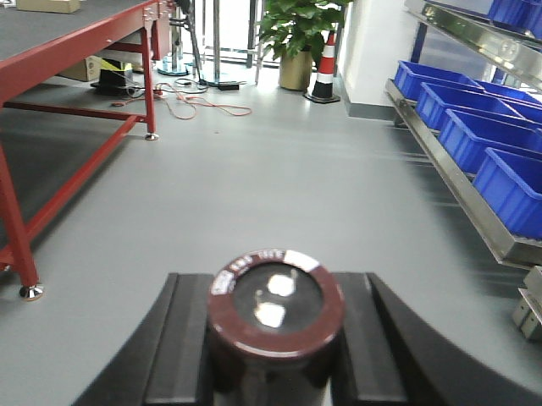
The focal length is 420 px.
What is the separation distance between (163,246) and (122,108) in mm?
1499

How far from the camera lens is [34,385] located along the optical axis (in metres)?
1.197

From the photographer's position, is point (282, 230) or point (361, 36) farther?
point (361, 36)

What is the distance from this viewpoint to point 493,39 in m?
1.694

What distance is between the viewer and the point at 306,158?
2521 millimetres

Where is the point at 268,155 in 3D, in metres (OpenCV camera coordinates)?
(-0.011, -0.206, 2.511)

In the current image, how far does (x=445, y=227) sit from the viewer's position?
2044 millimetres

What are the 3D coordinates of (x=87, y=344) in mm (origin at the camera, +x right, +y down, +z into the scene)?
(-573, 488, 1325)

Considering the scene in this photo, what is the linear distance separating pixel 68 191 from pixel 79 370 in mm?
807

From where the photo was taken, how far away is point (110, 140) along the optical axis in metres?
2.190

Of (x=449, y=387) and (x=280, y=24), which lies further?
(x=280, y=24)

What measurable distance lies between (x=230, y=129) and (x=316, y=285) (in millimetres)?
2720

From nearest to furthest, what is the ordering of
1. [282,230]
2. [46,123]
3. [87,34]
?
1. [87,34]
2. [282,230]
3. [46,123]

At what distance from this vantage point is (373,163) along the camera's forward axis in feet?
8.320

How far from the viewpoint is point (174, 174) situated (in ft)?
7.316

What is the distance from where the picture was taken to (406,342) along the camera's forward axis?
0.085m

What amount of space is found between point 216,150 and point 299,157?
50.1 cm

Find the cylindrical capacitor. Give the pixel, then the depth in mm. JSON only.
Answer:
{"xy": [277, 304], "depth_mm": 95}
